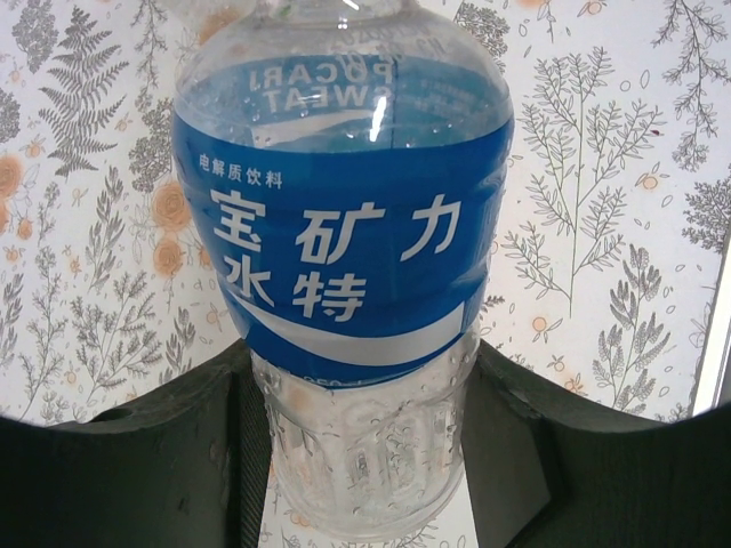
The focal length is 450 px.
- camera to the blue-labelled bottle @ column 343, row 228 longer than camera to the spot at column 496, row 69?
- Nope
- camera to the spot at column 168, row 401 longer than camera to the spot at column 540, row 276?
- Nope
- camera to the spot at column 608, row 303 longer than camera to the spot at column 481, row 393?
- Yep
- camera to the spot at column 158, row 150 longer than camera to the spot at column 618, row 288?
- Yep
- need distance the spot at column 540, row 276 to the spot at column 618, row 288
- 0.045 m
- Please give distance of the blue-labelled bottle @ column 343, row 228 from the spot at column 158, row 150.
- 0.364 m
